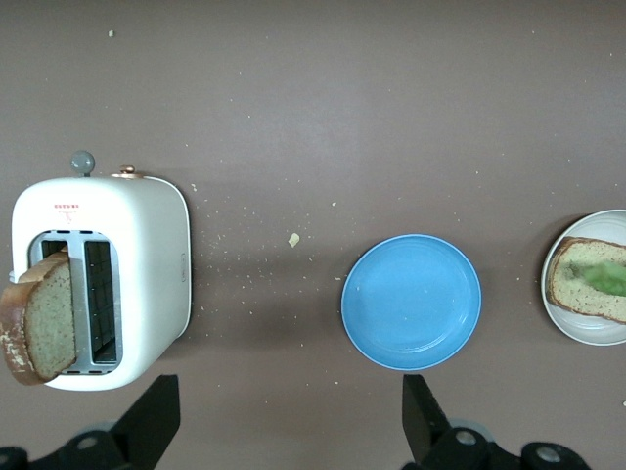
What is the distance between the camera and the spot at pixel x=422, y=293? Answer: 54.7 cm
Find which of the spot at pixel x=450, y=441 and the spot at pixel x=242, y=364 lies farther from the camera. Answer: the spot at pixel x=242, y=364
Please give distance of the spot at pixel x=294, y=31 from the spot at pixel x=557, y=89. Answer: 36.6 cm
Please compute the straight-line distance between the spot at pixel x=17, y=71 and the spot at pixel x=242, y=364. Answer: 49.8 cm
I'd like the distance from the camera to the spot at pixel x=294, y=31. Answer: 49.6 cm
